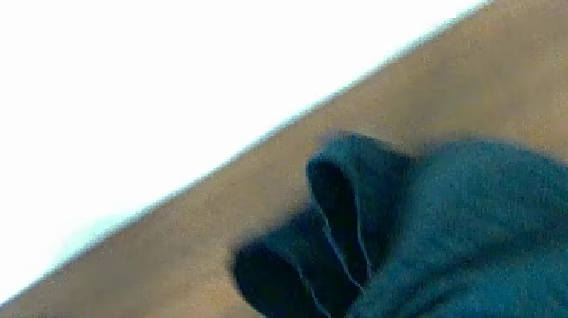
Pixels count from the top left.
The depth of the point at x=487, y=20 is 42.8 cm.
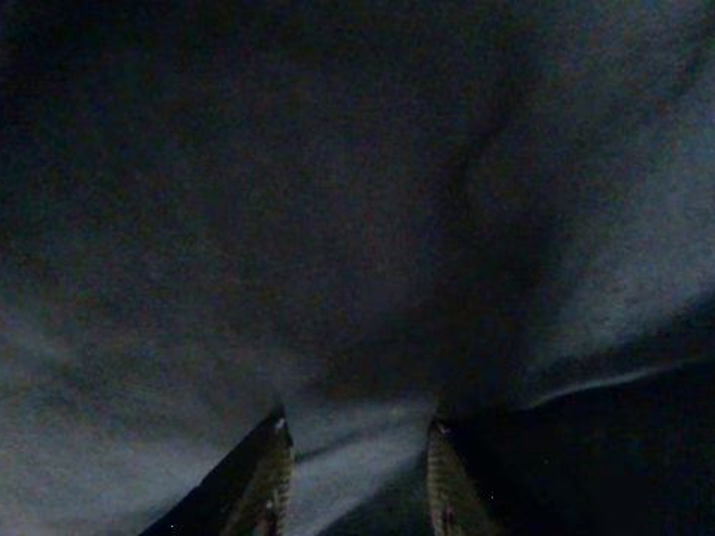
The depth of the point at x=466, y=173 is 7.7 cm.
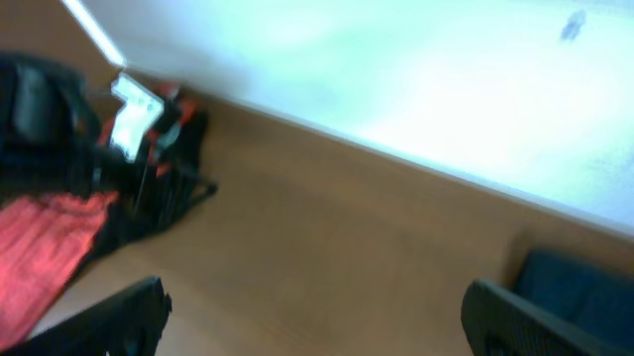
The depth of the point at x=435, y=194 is 63.5 cm.
